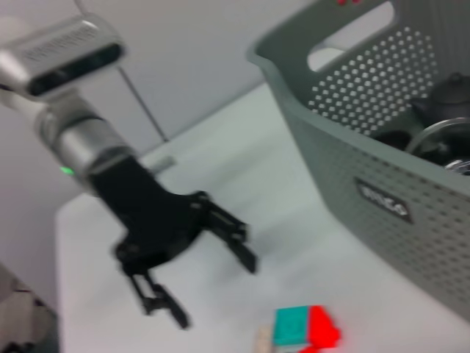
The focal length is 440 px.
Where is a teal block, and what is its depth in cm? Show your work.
Pixel: (291, 323)
Endpoints: (275, 326), (307, 326)
Size in pixels = 307 − 275 = 32 px
Actual size ≈ 2.9 cm
Distance from the camera = focal length × actual size ÷ size in pixels = 440 × 2.9 ÷ 32 = 39.9 cm
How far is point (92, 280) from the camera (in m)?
0.587
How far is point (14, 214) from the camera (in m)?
0.769
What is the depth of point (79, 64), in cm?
35.8
